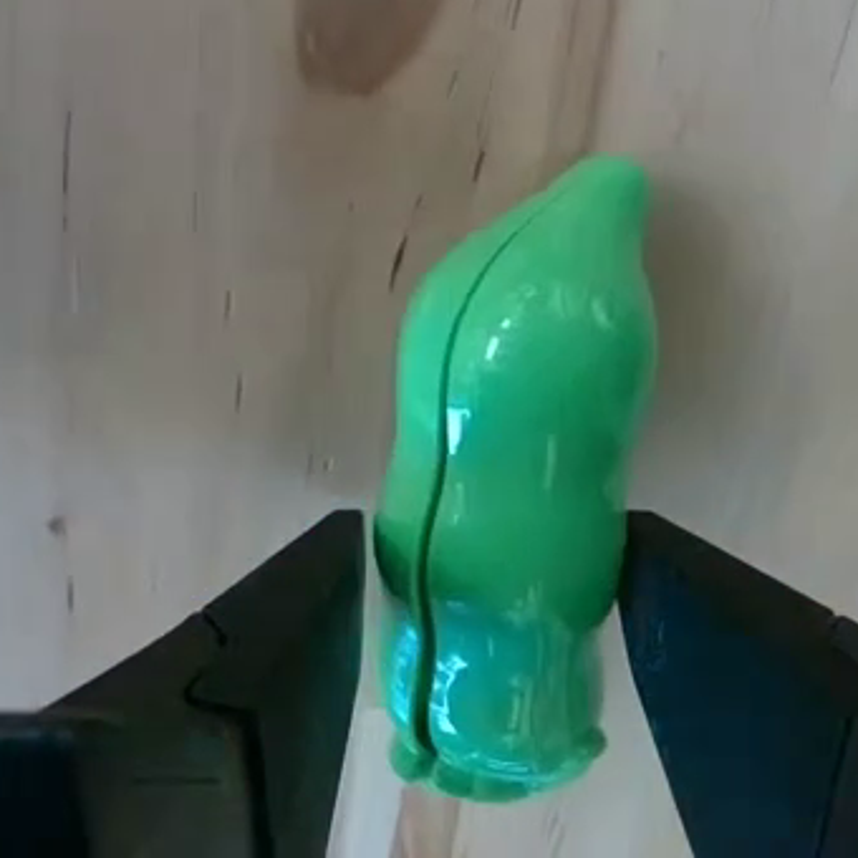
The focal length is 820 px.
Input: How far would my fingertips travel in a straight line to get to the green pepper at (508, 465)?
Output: 29 millimetres
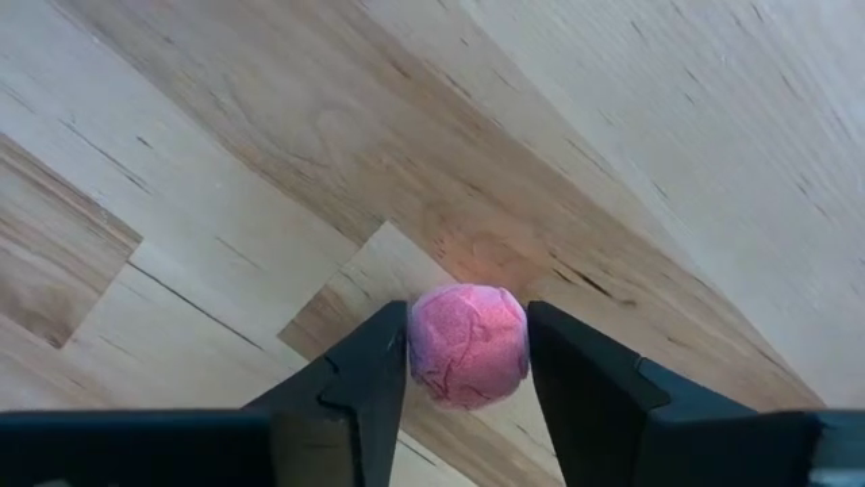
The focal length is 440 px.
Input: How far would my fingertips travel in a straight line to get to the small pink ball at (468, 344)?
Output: 17 millimetres
